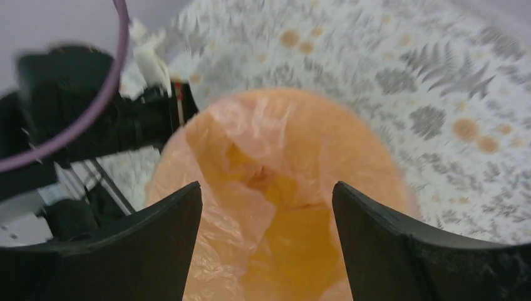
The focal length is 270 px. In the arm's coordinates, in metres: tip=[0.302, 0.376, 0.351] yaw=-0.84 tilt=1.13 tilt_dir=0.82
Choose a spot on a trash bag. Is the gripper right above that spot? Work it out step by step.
Trash bag: pixel (275, 142)
Where the gripper would land: (305, 210)
Error right in the picture ≈ -0.012 m
Error up in the picture ≈ 0.057 m
Picture right, in the arm's axes = (cos(yaw), sin(yaw)) = (cos(-0.84), sin(-0.84)) = (0.667, -0.745)
Picture up, in the arm's axes = (-sin(yaw), cos(yaw)) = (0.745, 0.667)
Move = error right × picture right + error up × picture up = -0.012 × (0.667, -0.745) + 0.057 × (0.745, 0.667) = (0.034, 0.047) m
Target = tip + move = (0.302, 0.376) + (0.034, 0.047) = (0.336, 0.423) m
Length of the move = √(0.034² + 0.047²) = 0.058 m
Lined up (within 0.02 m)? 0.058 ≥ 0.02, so no
